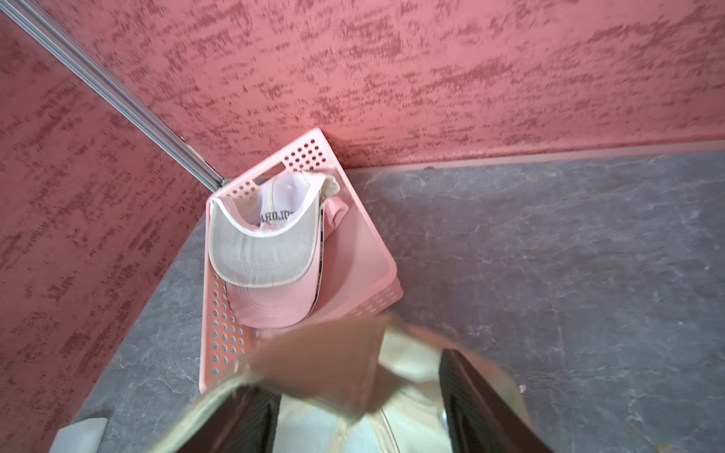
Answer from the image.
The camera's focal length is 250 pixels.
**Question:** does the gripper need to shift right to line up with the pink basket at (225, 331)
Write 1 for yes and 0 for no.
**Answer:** 0

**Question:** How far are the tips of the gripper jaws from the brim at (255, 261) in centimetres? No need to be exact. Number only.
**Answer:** 34

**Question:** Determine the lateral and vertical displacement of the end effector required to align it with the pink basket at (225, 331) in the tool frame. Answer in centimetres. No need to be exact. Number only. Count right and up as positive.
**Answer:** [-18, -19]

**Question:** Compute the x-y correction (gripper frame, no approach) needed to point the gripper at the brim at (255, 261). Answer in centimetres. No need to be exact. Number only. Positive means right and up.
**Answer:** [-16, -14]

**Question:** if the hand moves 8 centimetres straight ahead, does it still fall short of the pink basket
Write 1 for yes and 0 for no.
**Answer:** 1

